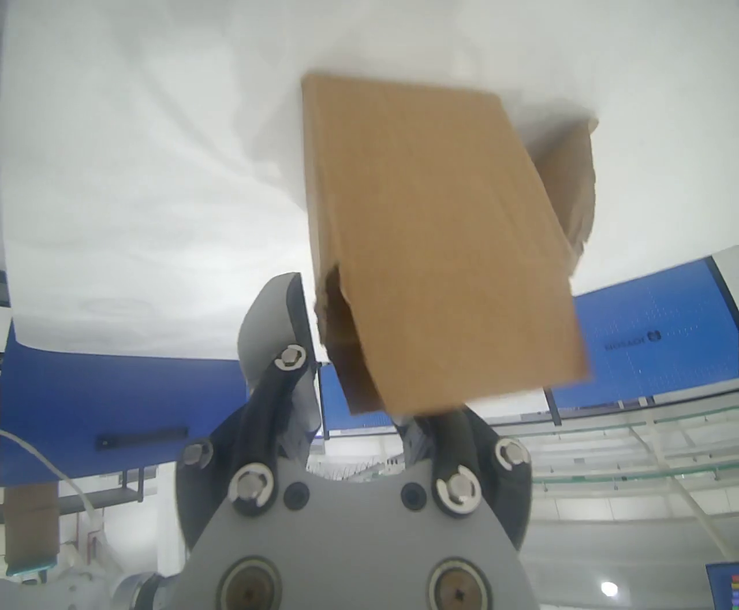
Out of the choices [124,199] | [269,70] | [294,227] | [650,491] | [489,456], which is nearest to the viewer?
[489,456]

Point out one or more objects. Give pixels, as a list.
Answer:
- carton (438, 242)

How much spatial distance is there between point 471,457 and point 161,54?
0.502 feet

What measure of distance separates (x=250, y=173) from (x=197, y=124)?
3.1 cm

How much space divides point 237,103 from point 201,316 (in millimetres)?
268

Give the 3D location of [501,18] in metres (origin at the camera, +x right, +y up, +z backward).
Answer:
(0.048, 0.097, -0.085)

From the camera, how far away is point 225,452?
7.0cm

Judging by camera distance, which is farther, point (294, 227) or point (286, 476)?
point (294, 227)

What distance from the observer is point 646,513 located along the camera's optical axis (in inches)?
135.49

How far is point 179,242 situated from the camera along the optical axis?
17.9 cm

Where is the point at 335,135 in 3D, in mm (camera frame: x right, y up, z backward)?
(-8, 56, -90)

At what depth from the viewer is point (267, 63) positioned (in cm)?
9.1

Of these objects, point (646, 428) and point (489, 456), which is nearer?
point (489, 456)

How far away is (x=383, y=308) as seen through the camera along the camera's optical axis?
0.244ft

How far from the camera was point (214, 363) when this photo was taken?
22.22 inches

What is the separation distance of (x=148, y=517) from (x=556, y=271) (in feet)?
24.826

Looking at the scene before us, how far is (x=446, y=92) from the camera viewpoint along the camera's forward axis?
10.7 cm

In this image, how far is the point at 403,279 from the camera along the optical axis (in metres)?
0.078
